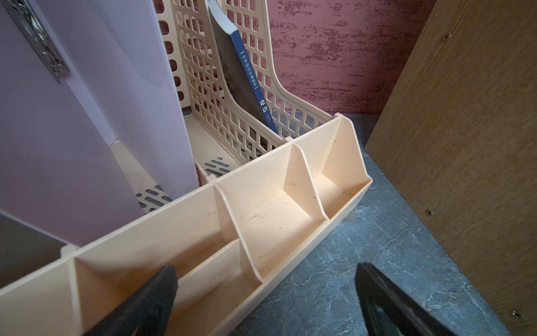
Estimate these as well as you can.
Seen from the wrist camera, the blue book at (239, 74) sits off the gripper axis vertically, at 8.1 cm up.
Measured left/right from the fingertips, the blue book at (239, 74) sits 2.4 cm to the left.
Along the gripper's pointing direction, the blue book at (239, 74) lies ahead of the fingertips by 12.3 cm.
